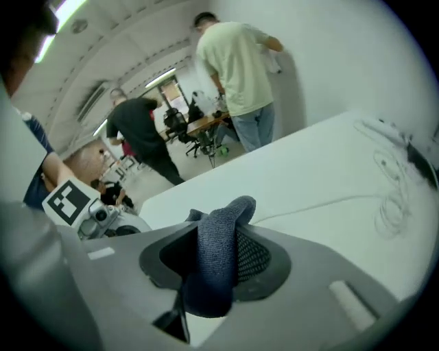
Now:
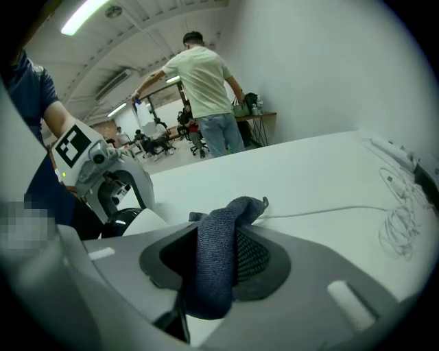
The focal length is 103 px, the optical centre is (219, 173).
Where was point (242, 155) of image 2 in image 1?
[238, 161]
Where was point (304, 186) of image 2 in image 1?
[300, 185]
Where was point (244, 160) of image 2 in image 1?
[243, 166]
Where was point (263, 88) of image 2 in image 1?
hidden
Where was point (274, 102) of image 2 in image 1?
hidden
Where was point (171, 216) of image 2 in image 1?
hidden
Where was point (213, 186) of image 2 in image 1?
[221, 197]
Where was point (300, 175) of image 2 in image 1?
[295, 175]
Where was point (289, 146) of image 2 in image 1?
[282, 143]
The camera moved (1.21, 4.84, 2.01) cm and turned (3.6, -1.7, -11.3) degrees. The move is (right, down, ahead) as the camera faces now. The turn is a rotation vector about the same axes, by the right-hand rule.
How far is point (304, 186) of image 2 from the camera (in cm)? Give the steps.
Match in image 1: (300, 185)
Lens distortion: too large to triangulate
Depth by eye ≈ 16.2 cm
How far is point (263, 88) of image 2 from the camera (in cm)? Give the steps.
Match in image 1: hidden, so can't triangulate
Depth by eye ≈ 110.8 cm
